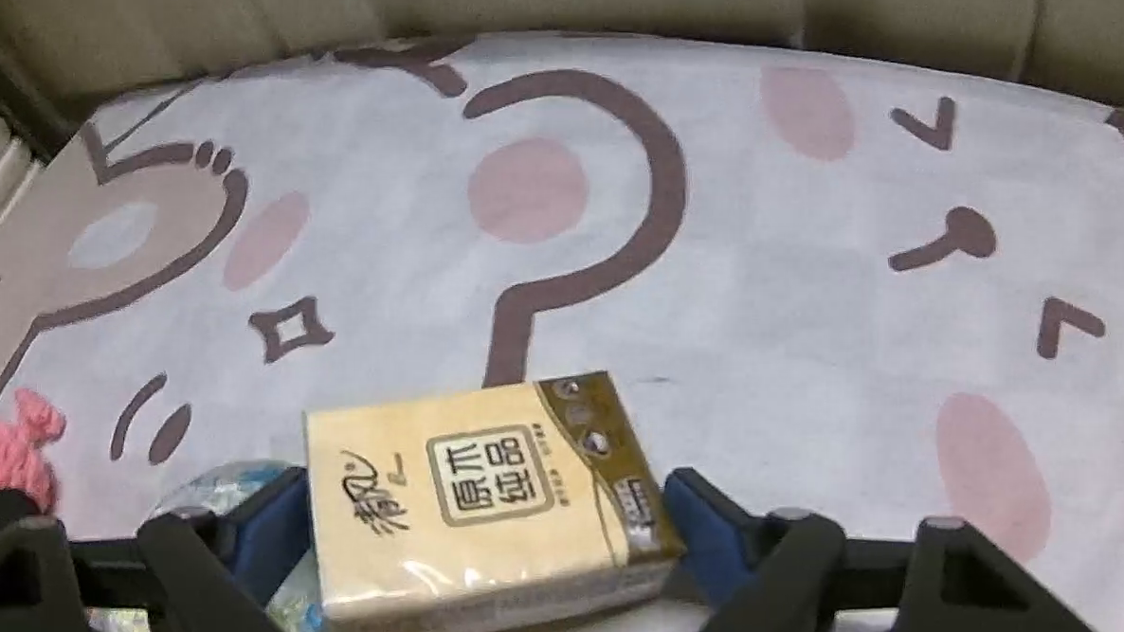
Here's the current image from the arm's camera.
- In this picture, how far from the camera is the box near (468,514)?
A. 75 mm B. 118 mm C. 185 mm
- B.
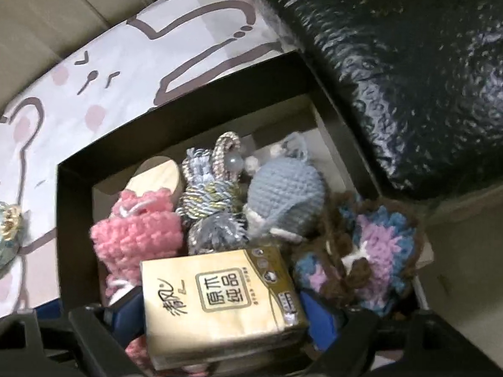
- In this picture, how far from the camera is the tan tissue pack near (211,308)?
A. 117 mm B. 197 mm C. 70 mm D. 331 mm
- A.
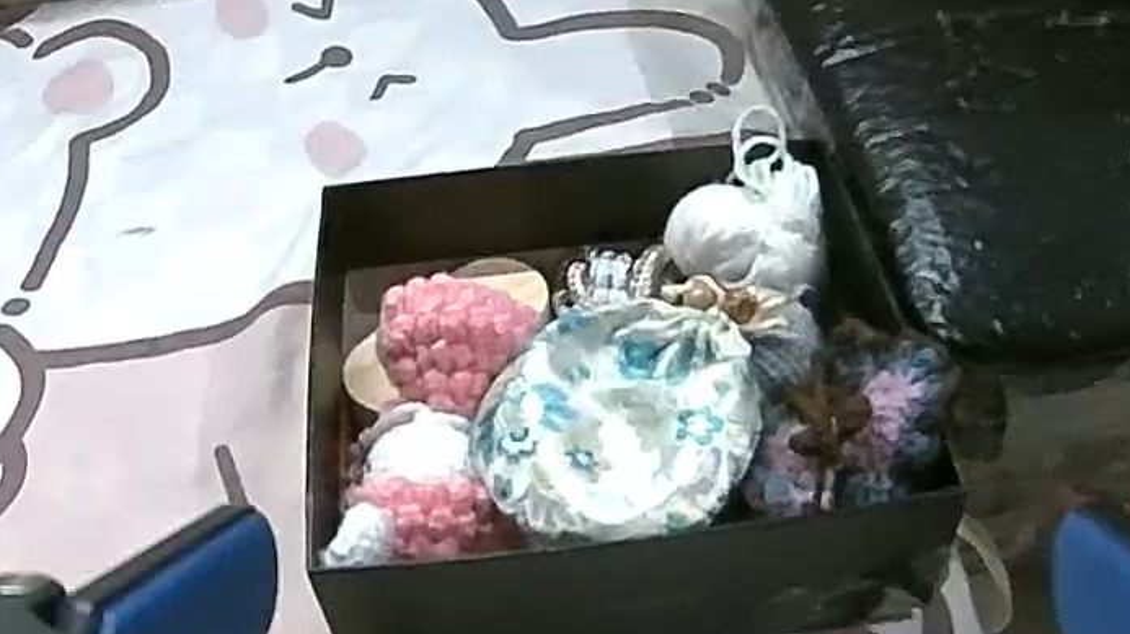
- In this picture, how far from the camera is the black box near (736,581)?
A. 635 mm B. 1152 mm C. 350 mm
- C.
